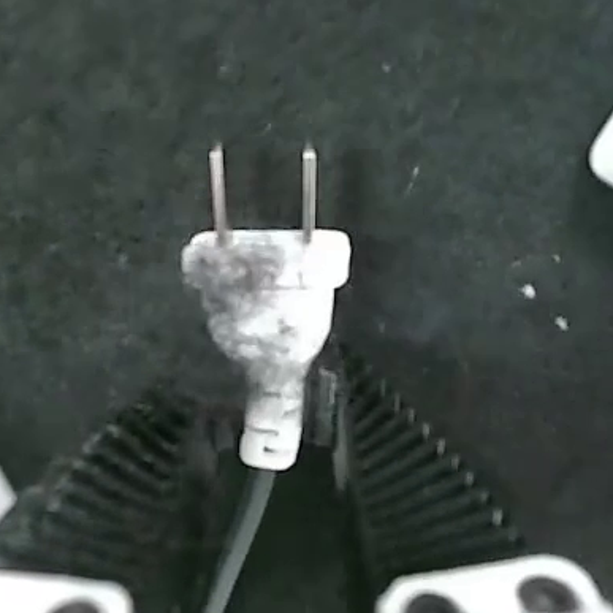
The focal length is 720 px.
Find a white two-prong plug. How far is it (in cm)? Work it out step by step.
Pixel: (266, 284)
Endpoints: (186, 280), (331, 320)
Apparent span = sqrt((331 - 186)^2 + (320 - 280)^2) = 150 px
Real span: about 2.3 cm
Depth = focal length * real span / apparent span = 720 * 2.3 / 150 = 11.0 cm
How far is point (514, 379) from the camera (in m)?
0.129
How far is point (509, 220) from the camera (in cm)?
11.9
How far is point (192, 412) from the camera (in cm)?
11.0
